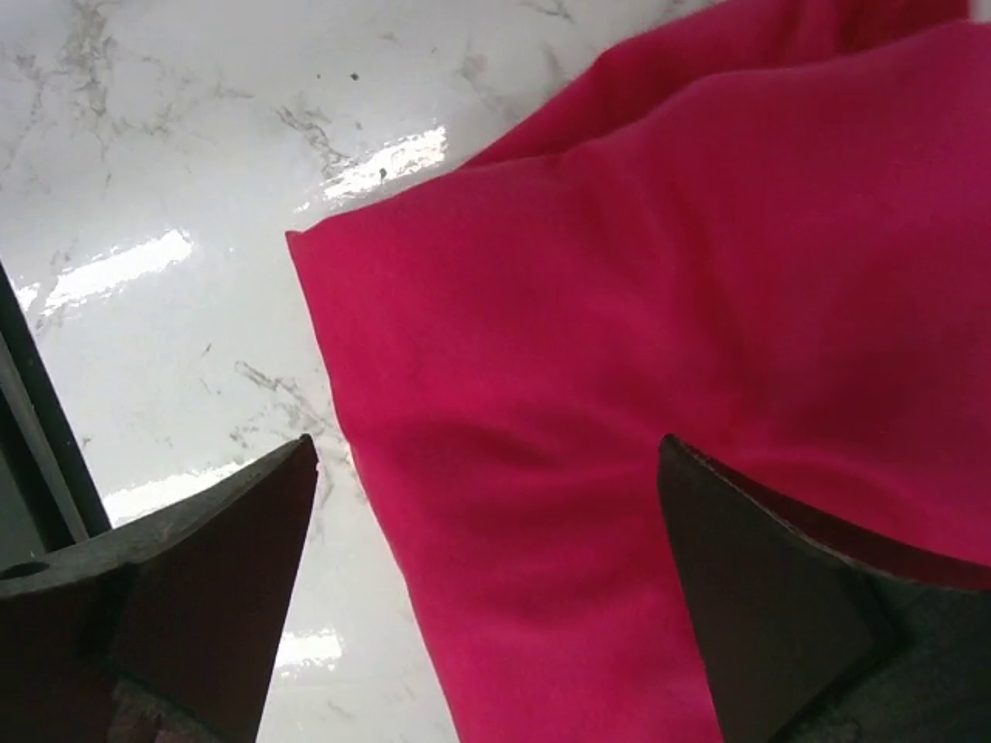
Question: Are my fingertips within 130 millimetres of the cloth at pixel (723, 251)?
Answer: Yes

